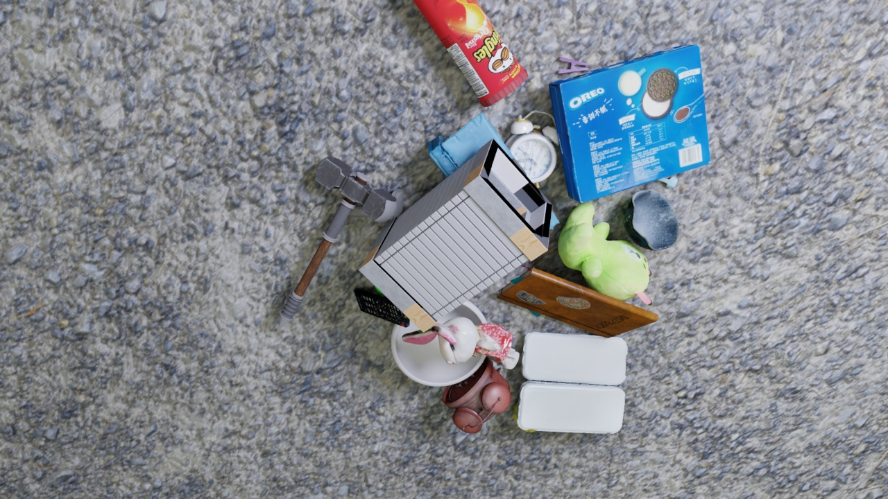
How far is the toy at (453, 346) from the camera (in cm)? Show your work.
Opposite edges: (402, 336), (512, 344)
Physical size across the view ~ 18.4 cm
Size in pixels = sqrt((512 - 402)**2 + (344 - 336)**2) = 110 px
Focal length ~ 640 px
Depth = focal length * physical size / size in pixels = 640 * 18.4 / 110 = 107.1 cm
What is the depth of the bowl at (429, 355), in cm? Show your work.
Opposite edges: (392, 356), (483, 356)
Physical size across the view ~ 16.6 cm
Size in pixels = 483 - 392 = 91 px
Depth = focal length * physical size / size in pixels = 640 * 16.6 / 91 = 116.7 cm
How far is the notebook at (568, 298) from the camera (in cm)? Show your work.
Opposite edges: (498, 297), (657, 318)
Physical size across the view ~ 28.4 cm
Size in pixels = sqrt((657 - 498)**2 + (318 - 297)**2) = 160 px
Depth = focal length * physical size / size in pixels = 640 * 28.4 / 160 = 113.6 cm
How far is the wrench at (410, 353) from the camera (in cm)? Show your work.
Opposite edges: (392, 350), (486, 318)
Physical size across the view ~ 18.6 cm
Size in pixels = sqrt((486 - 392)**2 + (350 - 318)**2) = 99 px
Depth = focal length * physical size / size in pixels = 640 * 18.6 / 99 = 120.2 cm
